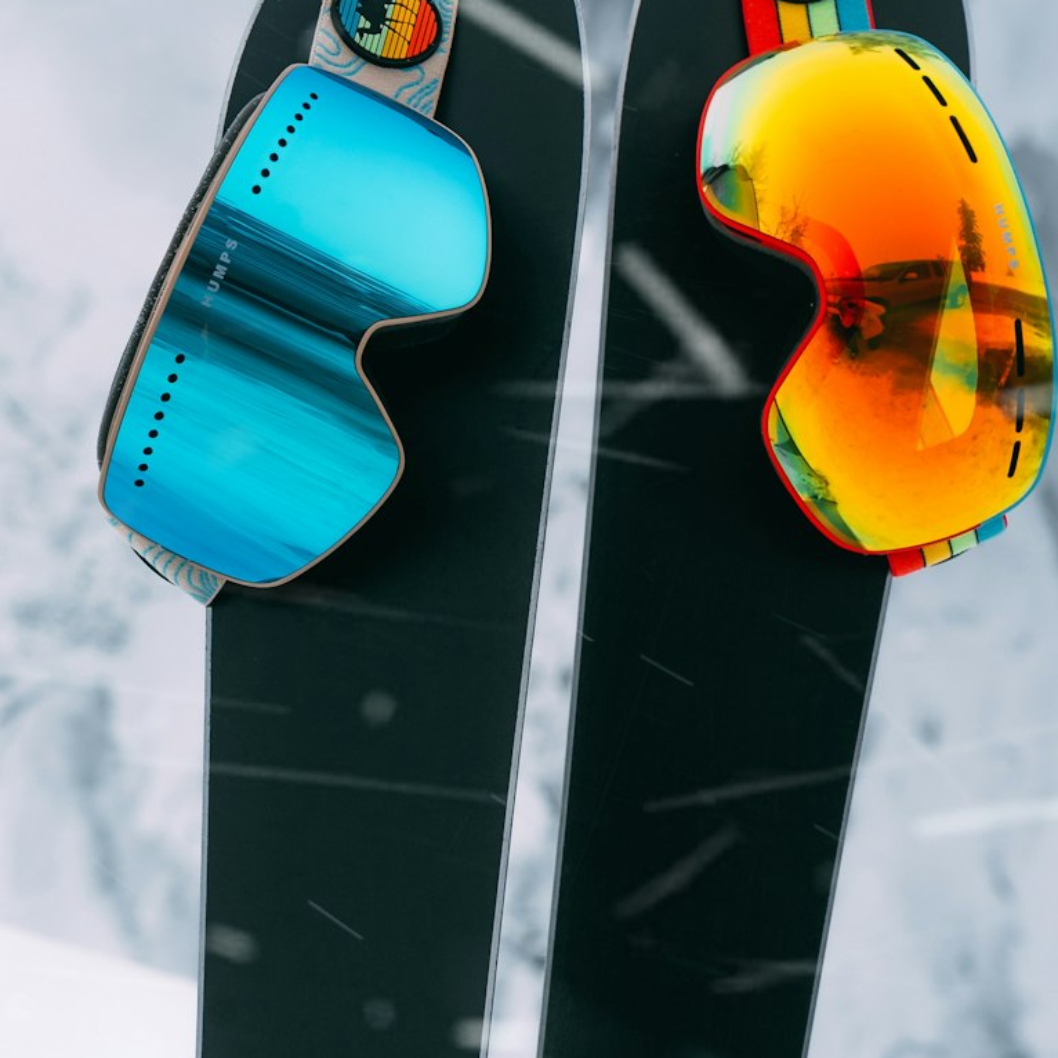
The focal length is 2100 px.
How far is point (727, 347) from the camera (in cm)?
77.4
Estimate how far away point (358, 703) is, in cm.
76.1
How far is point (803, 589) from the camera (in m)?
0.770
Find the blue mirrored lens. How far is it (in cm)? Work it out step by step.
Position in the image: (294, 330)
Opposite edges: (191, 557), (392, 105)
Apparent size = √((392 − 191)² + (557 − 105)²) = 495 px
Real size ≈ 16.5 cm
Distance from the camera = focal length × real size / apparent size = 2100 × 16.5 / 495 = 70.0 cm
